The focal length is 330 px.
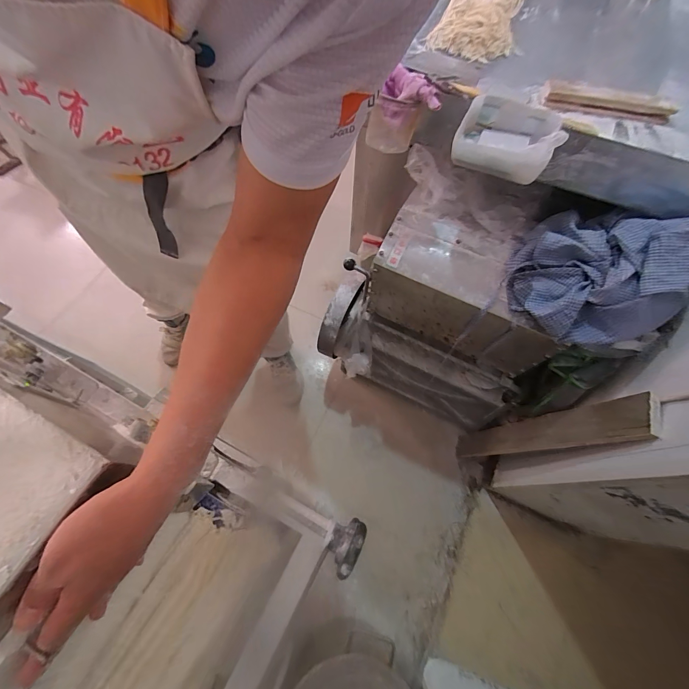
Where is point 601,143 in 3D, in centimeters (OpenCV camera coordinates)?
(42.8, -33.5, 54.8)

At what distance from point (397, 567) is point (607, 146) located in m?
1.209

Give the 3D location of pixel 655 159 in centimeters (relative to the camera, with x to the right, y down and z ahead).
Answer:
(52.6, -31.2, 55.7)

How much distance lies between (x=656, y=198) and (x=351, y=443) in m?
1.041

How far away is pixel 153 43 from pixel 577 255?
69.8 cm

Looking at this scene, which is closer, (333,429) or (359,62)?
(359,62)

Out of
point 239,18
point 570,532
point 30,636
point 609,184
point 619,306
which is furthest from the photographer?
point 570,532

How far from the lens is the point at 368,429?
1251 millimetres

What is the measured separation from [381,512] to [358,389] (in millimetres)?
441

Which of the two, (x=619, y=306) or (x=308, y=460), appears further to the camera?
(x=308, y=460)

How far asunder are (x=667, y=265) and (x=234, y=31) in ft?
2.122

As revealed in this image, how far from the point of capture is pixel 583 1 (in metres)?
1.050

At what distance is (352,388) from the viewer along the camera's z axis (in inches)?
51.27

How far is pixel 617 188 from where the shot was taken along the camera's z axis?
619 millimetres

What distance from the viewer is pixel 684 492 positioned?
1.702 ft

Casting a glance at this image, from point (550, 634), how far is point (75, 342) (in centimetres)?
205.6

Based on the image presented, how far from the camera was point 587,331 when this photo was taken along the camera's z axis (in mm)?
614

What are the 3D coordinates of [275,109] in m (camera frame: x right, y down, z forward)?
(-0.045, -0.154, 0.216)

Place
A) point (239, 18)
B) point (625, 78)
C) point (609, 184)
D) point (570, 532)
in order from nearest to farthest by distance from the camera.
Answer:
point (239, 18) → point (609, 184) → point (625, 78) → point (570, 532)

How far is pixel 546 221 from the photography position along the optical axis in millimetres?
692

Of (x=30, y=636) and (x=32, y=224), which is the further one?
(x=32, y=224)

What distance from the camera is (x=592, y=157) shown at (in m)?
0.553

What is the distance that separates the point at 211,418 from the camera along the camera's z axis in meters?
0.287
